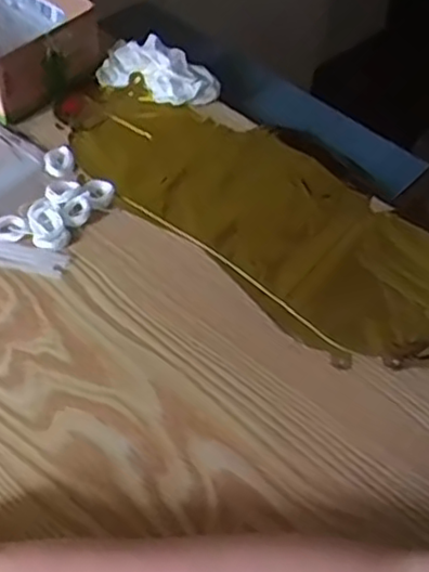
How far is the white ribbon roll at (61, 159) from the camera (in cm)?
60.4
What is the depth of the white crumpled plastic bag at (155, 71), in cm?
67.0
